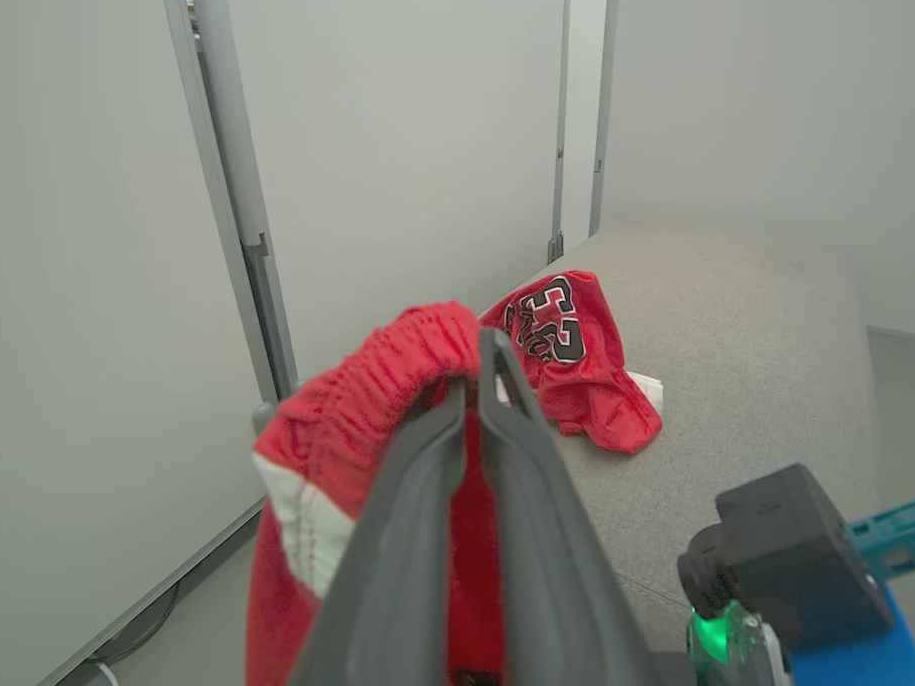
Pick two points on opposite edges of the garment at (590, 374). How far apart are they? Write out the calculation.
True size ≈ 19.0 cm
Edges: (528, 286), (641, 447)
Size in the image = sqrt((641 - 528)^2 + (447 - 286)^2) = 197 px
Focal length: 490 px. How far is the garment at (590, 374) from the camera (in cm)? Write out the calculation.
Distance from the camera = focal length * true size / size in the image = 490 * 19.0 / 197 = 47.3 cm
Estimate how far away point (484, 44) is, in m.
1.062
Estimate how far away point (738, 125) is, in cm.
125.3
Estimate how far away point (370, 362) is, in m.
0.086
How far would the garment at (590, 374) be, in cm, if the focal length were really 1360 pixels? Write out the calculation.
Distance from the camera = focal length * true size / size in the image = 1360 * 19.0 / 197 = 131.2 cm
